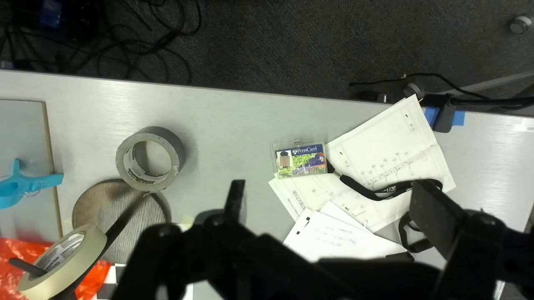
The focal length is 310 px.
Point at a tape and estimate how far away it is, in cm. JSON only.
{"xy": [145, 181], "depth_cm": 52.1}
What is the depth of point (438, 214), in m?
0.134
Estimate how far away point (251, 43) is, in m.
1.238
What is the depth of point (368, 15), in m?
1.225
